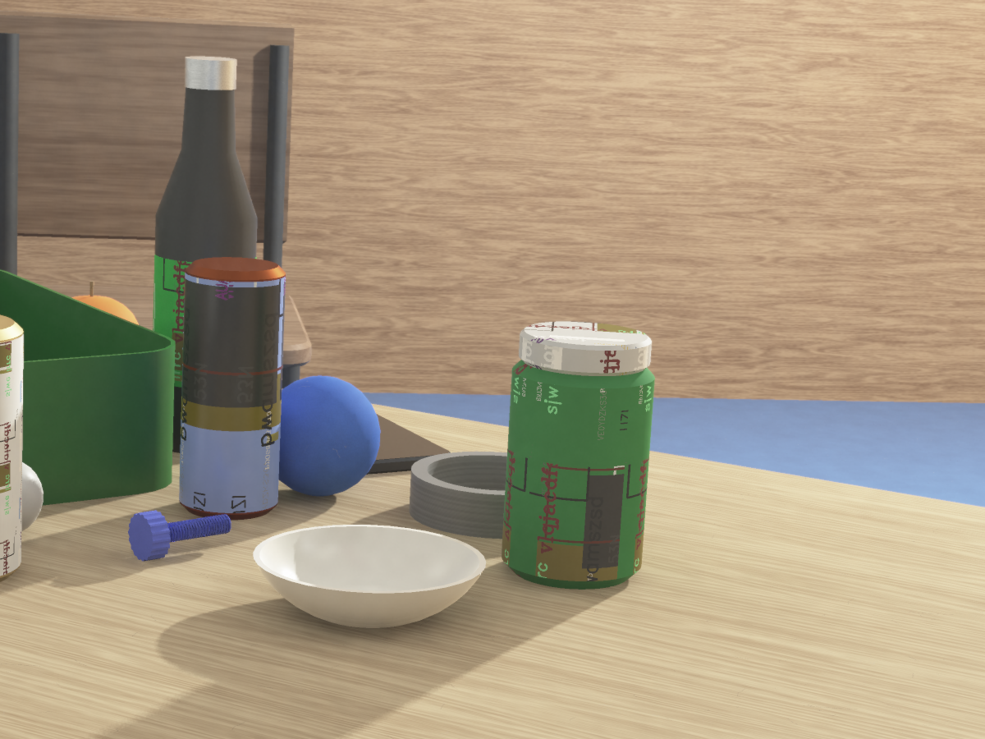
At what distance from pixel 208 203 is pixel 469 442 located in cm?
22.6

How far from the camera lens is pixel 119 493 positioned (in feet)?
3.879

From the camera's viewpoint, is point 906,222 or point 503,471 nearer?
point 503,471

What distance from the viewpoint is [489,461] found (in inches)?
48.04

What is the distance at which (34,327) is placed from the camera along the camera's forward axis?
4.485 ft

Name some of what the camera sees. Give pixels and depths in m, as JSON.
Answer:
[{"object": "jar", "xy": [578, 455], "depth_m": 1.043}, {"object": "bolt", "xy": [160, 534], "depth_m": 1.062}]

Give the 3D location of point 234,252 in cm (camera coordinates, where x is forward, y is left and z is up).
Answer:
(126.4, 15.1, 6.8)

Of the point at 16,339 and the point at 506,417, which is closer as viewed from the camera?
the point at 16,339

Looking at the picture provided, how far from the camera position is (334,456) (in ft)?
3.848

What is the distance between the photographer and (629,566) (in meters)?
1.069

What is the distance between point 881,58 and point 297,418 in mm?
3713

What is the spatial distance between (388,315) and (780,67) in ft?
3.275

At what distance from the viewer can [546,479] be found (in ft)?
3.443

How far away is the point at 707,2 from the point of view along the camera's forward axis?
4605 millimetres

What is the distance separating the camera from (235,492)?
1142mm

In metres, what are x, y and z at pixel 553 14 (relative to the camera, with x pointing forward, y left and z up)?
(4.557, -0.129, 0.748)

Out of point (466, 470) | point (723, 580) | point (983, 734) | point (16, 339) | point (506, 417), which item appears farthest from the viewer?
point (506, 417)

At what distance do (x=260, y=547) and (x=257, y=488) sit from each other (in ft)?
0.448
